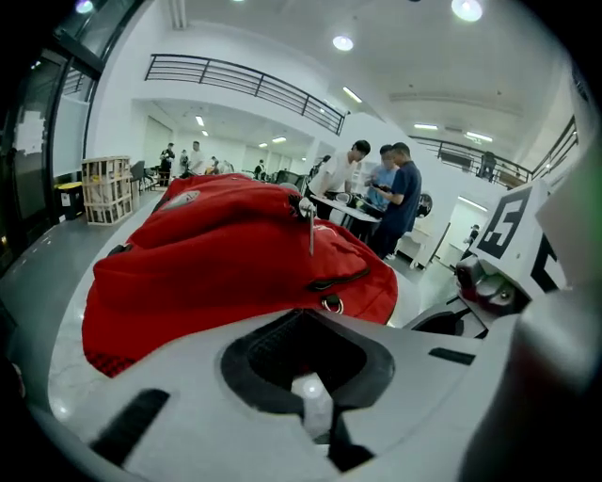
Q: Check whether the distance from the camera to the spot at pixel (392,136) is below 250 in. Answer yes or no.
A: Yes.
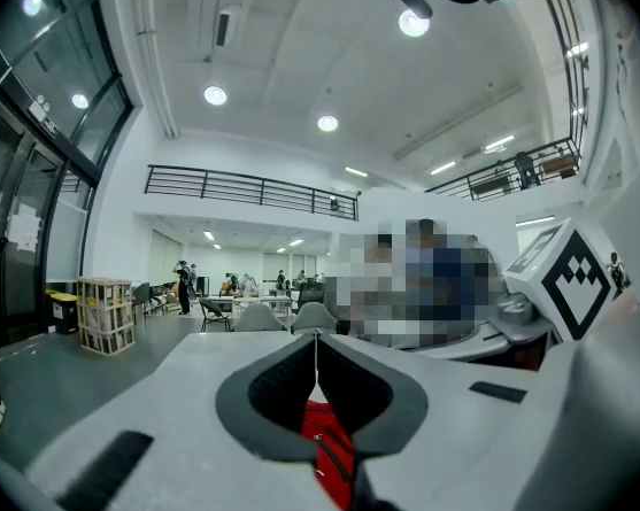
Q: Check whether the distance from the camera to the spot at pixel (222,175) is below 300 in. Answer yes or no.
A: Yes.
